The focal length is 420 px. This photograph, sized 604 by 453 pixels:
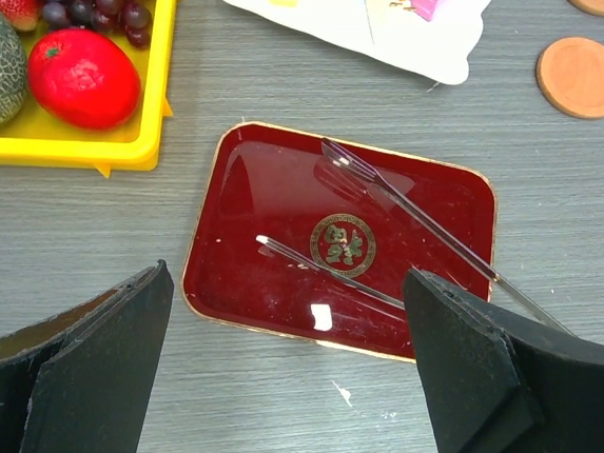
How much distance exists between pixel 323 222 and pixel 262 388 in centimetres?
14.0

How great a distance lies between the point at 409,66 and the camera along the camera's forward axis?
38.1cm

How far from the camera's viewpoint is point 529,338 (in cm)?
8.3

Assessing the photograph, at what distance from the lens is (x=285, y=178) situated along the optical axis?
14.08 inches

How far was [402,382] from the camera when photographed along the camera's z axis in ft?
1.061

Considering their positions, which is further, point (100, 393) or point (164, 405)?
point (164, 405)

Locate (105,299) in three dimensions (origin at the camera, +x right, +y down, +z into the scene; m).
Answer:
(-0.051, 0.019, 0.107)

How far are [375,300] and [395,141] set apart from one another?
0.146 m

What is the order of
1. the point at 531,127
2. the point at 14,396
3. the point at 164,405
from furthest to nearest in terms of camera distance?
the point at 531,127 → the point at 164,405 → the point at 14,396

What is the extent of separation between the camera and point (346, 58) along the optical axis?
397mm

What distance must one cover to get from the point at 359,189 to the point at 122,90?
0.207m

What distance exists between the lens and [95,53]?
0.301 metres

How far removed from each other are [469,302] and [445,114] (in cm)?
32.2

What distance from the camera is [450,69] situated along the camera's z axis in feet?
1.242

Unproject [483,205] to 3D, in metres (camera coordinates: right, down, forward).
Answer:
(0.156, -0.018, 0.355)

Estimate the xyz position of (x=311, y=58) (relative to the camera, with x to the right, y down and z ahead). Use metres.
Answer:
(0.009, -0.160, 0.394)

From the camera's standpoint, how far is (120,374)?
10.4 cm

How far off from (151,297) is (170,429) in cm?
22.4

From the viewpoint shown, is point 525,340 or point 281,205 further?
point 281,205

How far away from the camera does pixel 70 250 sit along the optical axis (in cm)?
33.1

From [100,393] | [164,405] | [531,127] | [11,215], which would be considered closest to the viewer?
[100,393]

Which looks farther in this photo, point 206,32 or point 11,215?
point 206,32

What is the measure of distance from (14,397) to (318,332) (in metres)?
0.276
